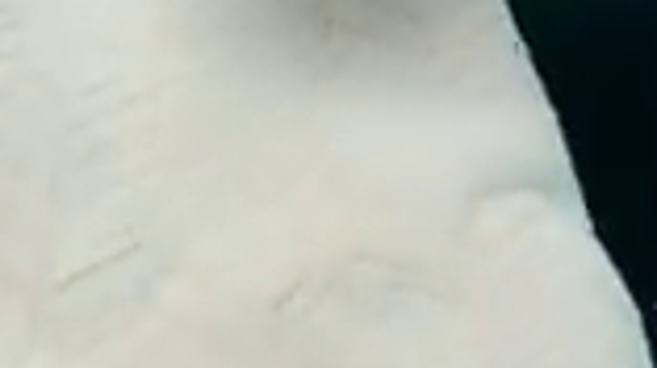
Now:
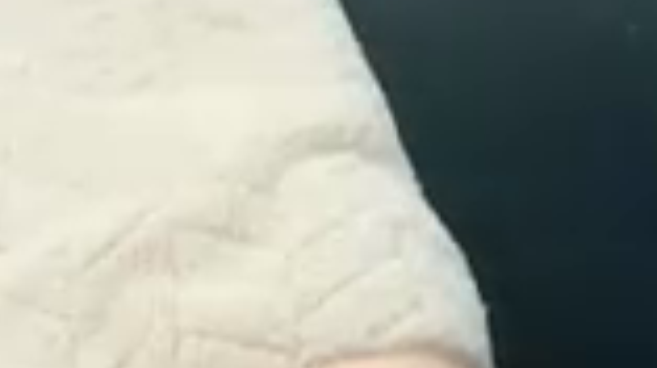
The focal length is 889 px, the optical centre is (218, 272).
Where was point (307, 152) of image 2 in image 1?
[485, 184]
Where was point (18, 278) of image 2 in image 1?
[194, 313]
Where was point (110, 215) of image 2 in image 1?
[286, 243]
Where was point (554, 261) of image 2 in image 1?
out of view
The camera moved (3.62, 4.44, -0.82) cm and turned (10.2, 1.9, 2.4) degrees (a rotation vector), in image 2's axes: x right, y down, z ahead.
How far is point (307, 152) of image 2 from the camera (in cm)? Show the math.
Same point in image 1: (485, 184)
Lens distortion: too large to triangulate
Depth ≈ 22.3 cm
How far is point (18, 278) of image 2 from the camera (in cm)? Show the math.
Same point in image 1: (194, 313)
Lens distortion: small
Without the rotation = (194, 313) rotated by (-10.2, -1.9, -2.4) degrees = (169, 476)
Parallax in y = 476 − 278 = 198 px
Pixels from centre = 476 − 272 = 204 px
Depth = (focal length × move down − pixels from centre × move ahead) / parallax = (889 × 4.44 − 204 × (-0.82)) / 198 = (3947.16 − (-167.28)) / 198 = 4114.44 / 198 = 20.8 cm
